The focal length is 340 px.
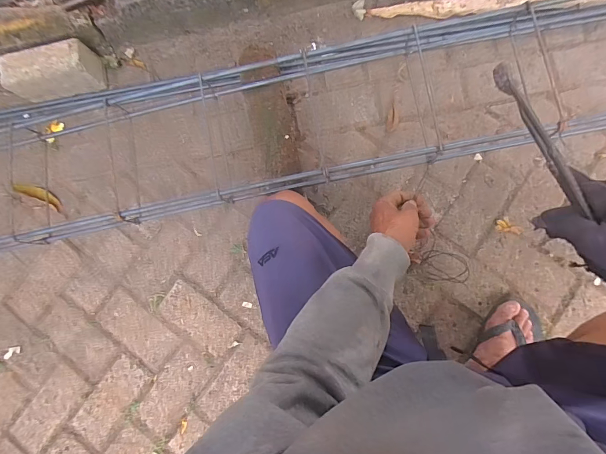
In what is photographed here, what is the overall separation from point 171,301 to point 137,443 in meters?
0.313

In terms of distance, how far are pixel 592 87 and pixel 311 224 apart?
0.746m

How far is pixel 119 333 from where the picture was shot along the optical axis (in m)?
0.811

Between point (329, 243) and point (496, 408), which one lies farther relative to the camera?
point (329, 243)

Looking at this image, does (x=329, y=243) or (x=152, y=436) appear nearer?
(x=329, y=243)

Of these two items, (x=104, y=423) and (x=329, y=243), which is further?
(x=104, y=423)

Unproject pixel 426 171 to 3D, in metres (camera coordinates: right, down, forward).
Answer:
(0.284, -0.128, 0.784)

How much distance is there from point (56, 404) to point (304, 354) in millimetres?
724

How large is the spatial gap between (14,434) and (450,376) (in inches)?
37.34

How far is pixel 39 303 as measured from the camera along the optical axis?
82.3 centimetres

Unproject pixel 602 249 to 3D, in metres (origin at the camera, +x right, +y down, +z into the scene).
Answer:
(0.289, 0.022, 0.329)

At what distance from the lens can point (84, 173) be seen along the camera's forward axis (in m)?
0.881

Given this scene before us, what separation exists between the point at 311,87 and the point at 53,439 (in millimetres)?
1005

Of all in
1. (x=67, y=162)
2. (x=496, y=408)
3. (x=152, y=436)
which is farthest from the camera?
(x=67, y=162)

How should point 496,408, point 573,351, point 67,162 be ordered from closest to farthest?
1. point 496,408
2. point 573,351
3. point 67,162

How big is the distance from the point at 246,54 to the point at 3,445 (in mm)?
1008

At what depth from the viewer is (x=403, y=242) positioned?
0.480 m

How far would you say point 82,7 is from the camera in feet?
2.543

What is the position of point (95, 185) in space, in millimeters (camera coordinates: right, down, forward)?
(-524, -107, 874)

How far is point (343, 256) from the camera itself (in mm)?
525

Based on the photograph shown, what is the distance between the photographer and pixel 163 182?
84.1 cm

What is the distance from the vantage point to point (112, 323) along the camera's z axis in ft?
2.672

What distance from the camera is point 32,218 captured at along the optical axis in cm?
85.3
